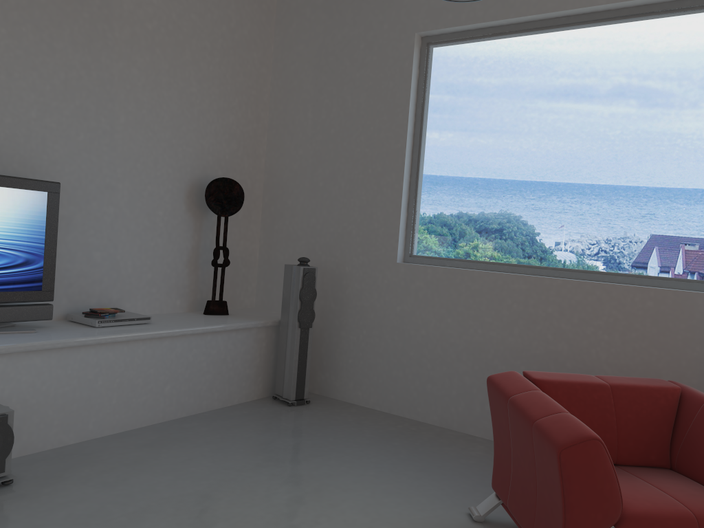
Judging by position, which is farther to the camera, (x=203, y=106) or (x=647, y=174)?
(x=203, y=106)

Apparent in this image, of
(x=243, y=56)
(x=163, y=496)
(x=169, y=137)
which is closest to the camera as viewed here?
(x=163, y=496)

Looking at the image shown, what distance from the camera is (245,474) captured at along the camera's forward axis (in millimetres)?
3399

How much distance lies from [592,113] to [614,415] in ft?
6.95

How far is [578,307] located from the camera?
13.2 feet

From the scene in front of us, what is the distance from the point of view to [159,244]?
477 cm

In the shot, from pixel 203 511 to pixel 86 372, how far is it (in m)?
1.30

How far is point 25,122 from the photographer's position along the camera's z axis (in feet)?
12.6

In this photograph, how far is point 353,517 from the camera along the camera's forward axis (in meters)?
2.98

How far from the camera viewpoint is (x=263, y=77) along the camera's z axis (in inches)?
218

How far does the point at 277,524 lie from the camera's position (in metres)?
2.84

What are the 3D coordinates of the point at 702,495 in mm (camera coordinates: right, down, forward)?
(1472, 972, 2562)

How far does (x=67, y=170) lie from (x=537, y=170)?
3.24 metres

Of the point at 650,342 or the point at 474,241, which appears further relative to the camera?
the point at 474,241

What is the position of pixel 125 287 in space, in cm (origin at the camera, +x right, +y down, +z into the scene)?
(-169, 17, 456)

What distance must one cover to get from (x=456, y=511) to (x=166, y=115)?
3510 mm

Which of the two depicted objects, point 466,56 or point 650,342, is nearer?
point 650,342

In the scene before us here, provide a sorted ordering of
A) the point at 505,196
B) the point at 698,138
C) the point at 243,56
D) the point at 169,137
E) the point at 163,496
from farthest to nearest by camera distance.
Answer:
1. the point at 243,56
2. the point at 169,137
3. the point at 505,196
4. the point at 698,138
5. the point at 163,496

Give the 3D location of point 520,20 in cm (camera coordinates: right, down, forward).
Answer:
(120, -173, 435)

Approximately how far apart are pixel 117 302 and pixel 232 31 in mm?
2470

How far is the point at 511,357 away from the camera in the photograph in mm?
4283

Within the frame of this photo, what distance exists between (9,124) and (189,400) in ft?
7.09

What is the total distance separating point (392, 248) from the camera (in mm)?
4855
